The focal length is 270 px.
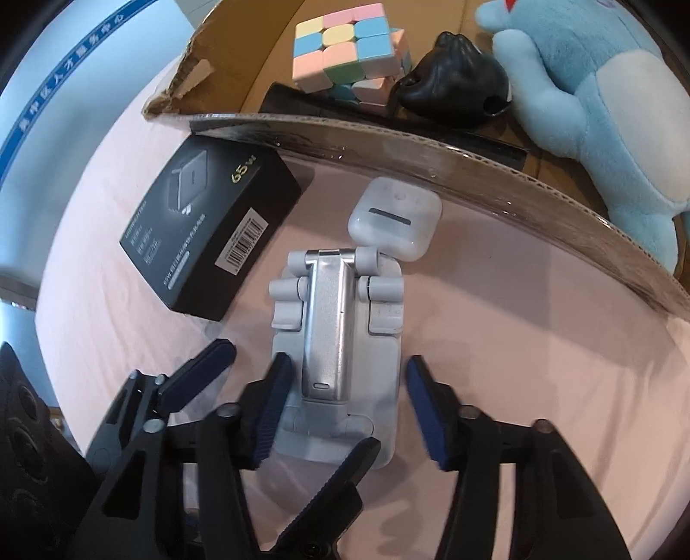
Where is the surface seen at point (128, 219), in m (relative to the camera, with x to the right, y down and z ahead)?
(-0.269, -0.091, 0.238)

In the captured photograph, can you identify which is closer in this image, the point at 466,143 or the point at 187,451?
the point at 187,451

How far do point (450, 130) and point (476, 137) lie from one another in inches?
0.69

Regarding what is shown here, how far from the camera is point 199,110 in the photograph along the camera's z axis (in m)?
0.17

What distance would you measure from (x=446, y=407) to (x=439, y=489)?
0.08 metres

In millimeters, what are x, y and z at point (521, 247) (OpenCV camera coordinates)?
(105, -28, 135)

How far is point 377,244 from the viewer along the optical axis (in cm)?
14.7

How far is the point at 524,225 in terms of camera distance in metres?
0.14

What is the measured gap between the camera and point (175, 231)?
145 mm

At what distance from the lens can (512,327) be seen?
0.13 m

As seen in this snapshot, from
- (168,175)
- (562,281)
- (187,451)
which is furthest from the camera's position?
(168,175)

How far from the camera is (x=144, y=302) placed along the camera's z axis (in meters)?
0.20

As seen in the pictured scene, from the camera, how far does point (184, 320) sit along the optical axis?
0.18 m

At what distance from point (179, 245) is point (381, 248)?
12.4 centimetres

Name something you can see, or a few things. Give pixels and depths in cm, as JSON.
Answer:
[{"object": "folded grey-and-silver phone stand", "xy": [339, 340], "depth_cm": 12.4}, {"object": "pink worktop", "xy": [517, 344], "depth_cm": 12.5}]

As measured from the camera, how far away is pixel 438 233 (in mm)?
151

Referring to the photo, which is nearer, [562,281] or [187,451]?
[187,451]

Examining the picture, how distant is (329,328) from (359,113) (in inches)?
5.86
